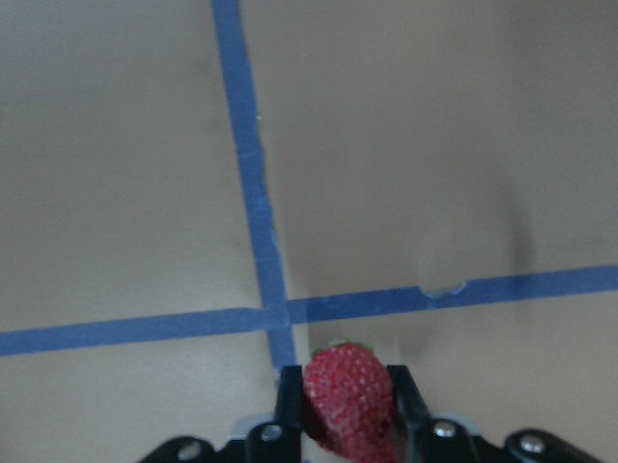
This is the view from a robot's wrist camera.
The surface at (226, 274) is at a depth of 16.5 centimeters.
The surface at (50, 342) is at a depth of 17.5 centimeters.
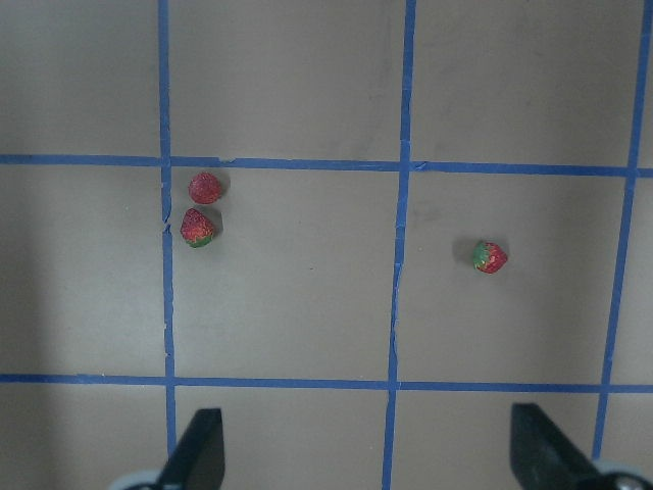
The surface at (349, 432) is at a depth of 52.6 centimeters.
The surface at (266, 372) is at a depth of 51.4 centimeters.
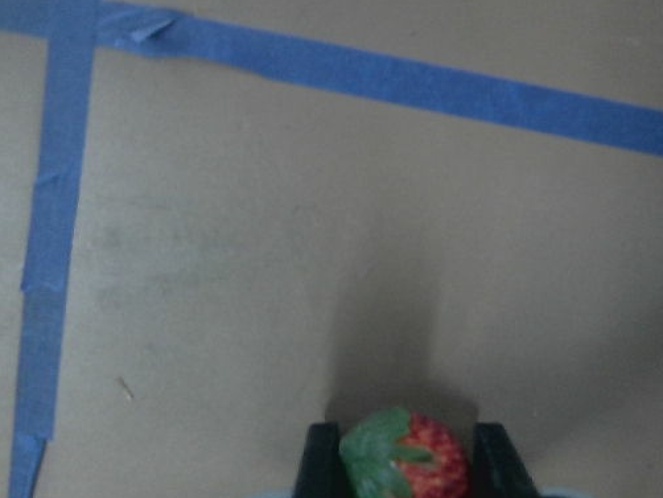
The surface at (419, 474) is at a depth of 13.1 centimeters.
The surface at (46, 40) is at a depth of 13.7 centimeters.
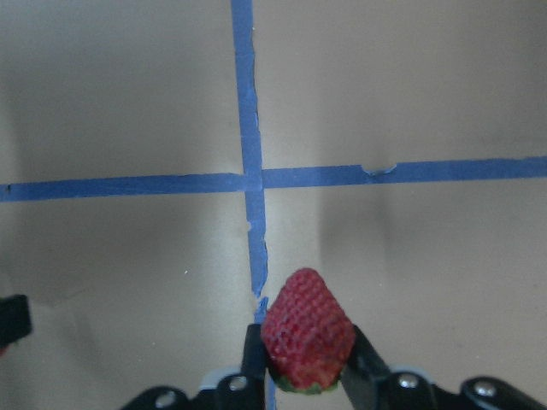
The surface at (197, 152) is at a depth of 20.1 centimeters.
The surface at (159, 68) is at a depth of 19.4 centimeters.
